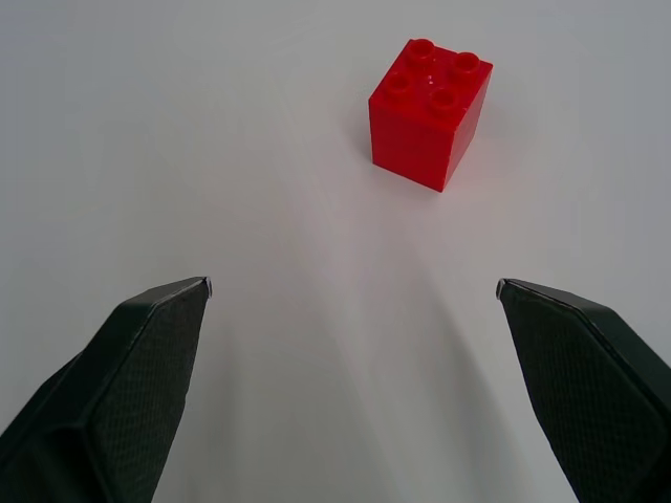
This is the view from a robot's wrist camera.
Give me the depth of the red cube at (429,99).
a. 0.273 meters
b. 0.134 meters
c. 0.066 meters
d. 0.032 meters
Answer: b.
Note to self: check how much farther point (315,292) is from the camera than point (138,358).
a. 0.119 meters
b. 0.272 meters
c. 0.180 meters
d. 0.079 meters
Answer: d.
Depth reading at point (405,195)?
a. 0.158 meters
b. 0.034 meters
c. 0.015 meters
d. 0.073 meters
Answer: a.
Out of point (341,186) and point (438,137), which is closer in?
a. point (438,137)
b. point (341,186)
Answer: a.
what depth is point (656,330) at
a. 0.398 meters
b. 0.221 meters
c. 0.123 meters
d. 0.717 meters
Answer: c.
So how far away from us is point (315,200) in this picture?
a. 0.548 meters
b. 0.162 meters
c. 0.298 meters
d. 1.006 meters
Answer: b.
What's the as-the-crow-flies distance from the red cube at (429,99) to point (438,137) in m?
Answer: 0.013 meters.
